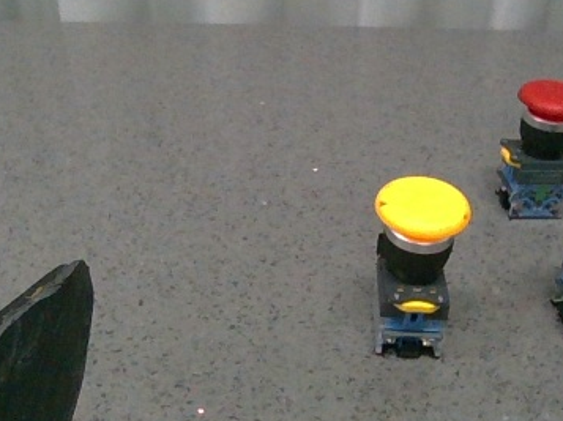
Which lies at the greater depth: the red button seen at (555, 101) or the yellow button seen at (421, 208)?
the red button
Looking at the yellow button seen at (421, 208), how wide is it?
3.8 cm
